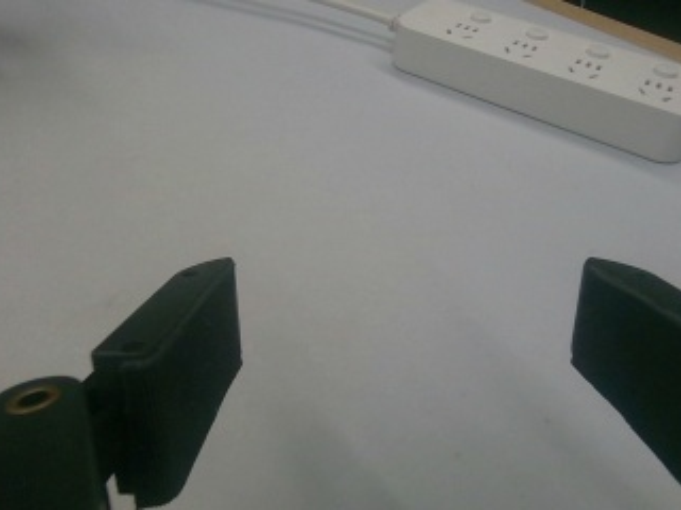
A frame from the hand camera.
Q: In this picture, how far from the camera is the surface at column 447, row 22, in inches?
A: Roughly 12.2 in.
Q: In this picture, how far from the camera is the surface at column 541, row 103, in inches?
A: Roughly 11.2 in.
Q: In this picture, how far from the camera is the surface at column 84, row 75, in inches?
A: Roughly 12.2 in.
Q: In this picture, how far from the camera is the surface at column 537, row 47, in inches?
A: Roughly 11.5 in.
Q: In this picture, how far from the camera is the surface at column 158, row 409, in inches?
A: Roughly 2.6 in.
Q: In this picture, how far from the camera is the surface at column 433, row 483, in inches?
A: Roughly 5.7 in.
